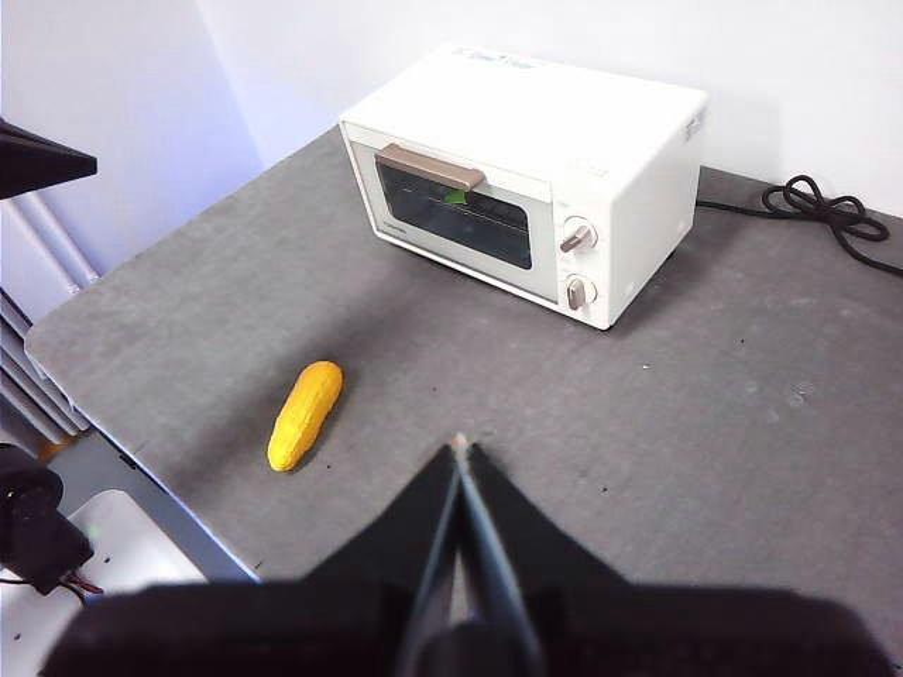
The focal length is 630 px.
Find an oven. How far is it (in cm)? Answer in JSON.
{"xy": [529, 175], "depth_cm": 61.1}
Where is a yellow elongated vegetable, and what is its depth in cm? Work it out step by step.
Position in the image: (306, 412)
Endpoints: (274, 470), (331, 361)
Span in the image = sqrt((331 - 274)^2 + (470 - 361)^2) = 123 px
Physical span ≈ 13.0 cm
Depth = focal length * physical span / span in the image = 630 * 13.0 / 123 = 66.6 cm
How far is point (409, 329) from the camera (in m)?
0.773
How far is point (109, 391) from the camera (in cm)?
77.3
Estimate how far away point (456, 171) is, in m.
0.655
